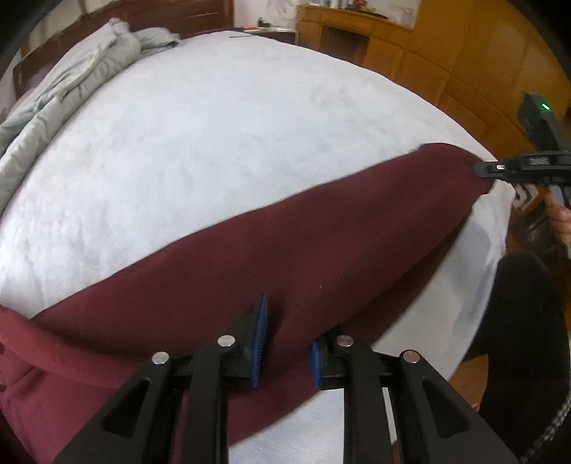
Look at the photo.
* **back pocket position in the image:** can't see any back pocket
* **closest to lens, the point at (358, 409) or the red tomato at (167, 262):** not in frame
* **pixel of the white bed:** (232, 125)
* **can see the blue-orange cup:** no
